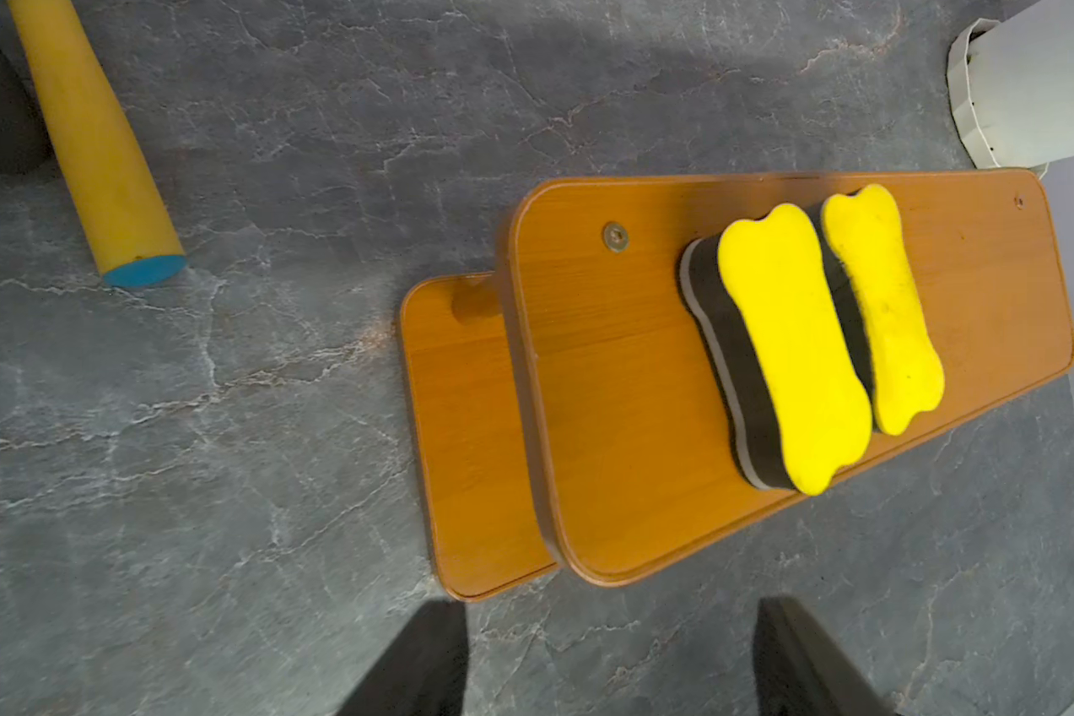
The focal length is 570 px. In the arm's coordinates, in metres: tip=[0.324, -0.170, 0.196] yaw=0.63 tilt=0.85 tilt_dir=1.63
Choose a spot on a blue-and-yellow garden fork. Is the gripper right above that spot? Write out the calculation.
Blue-and-yellow garden fork: pixel (82, 131)
Spot straight below the gripper: (383, 513)
Error right in the picture: about -0.113 m
Error up in the picture: about 0.125 m
Picture right, in the arm's axes = (cos(yaw), sin(yaw)) = (cos(0.63), sin(0.63)) = (0.808, 0.589)
Picture up, in the arm's axes = (-sin(yaw), cos(yaw)) = (-0.589, 0.808)
Move = error right * picture right + error up * picture up = -0.113 * (0.808, 0.589) + 0.125 * (-0.589, 0.808) = (-0.165, 0.034) m
Target = tip + move = (0.324, -0.170) + (-0.165, 0.034) = (0.159, -0.136) m
Distance to move = sqrt((-0.165)^2 + 0.034^2) = 0.168 m
Lined up (within 0.02 m)? 0.168 >= 0.02, so no
